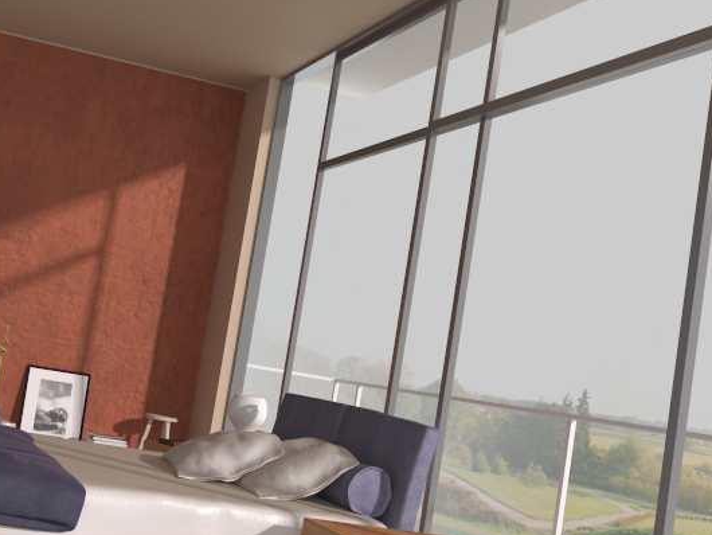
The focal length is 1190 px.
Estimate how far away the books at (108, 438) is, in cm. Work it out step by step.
Endpoints: (84, 437), (128, 442)
Actual size ≈ 31.0 cm
Apparent size = √((128 − 84)² + (442 − 437)²) = 44 px
Depth = focal length × actual size ÷ apparent size = 1190 × 31.0 ÷ 44 = 838.4 cm
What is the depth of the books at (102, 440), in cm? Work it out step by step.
Endpoints: (83, 437), (128, 443)
Actual size ≈ 31.3 cm
Apparent size = √((128 − 83)² + (443 − 437)²) = 45 px
Depth = focal length × actual size ÷ apparent size = 1190 × 31.3 ÷ 45 = 827.7 cm
